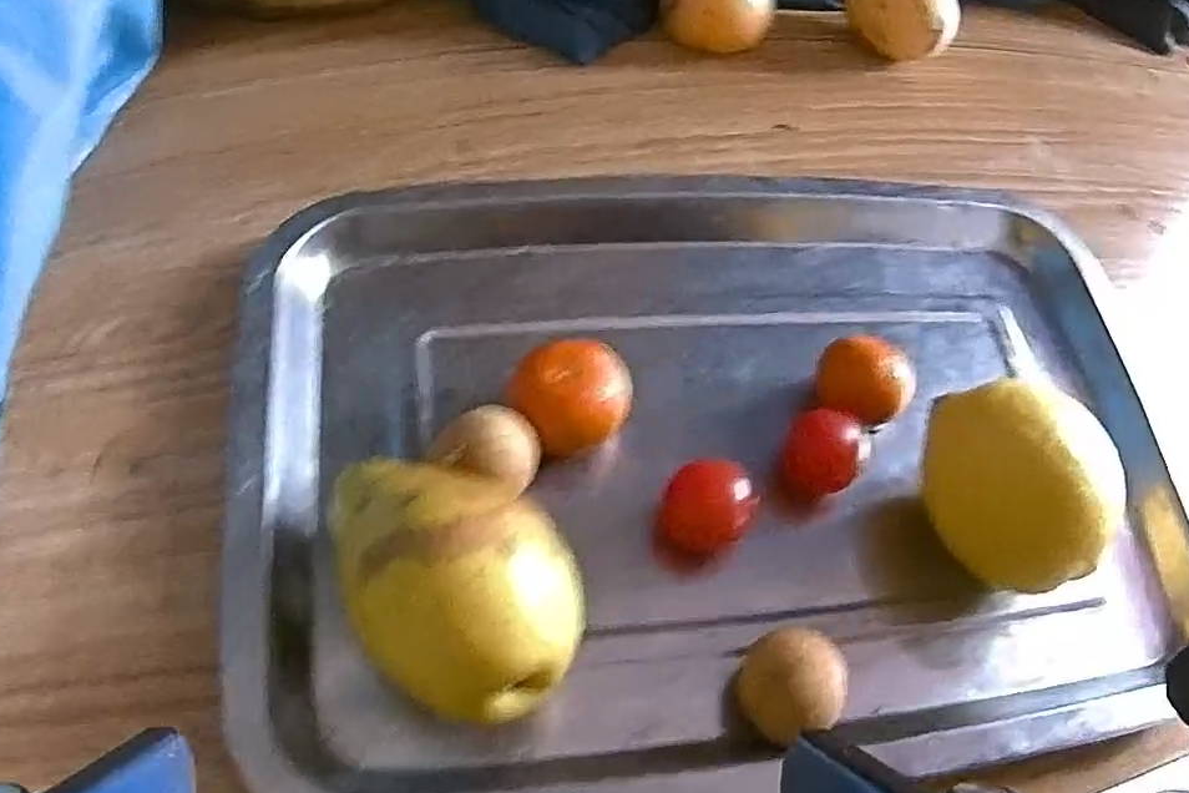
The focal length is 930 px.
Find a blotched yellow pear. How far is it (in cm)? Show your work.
Location: (463, 599)
Edge pixels: (343, 607), (579, 567)
Span in pixels = √((579 - 343)² + (607 - 567)²) = 239 px
Real span ≈ 5.5 cm
Depth = focal length × real span / span in pixels = 930 × 5.5 / 239 = 21.4 cm
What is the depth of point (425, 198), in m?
0.295
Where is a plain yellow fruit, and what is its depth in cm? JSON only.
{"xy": [1017, 488], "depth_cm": 21.6}
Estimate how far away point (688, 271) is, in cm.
29.9
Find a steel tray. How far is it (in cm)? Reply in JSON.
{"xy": [730, 246], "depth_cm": 30.4}
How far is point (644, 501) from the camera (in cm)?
26.2
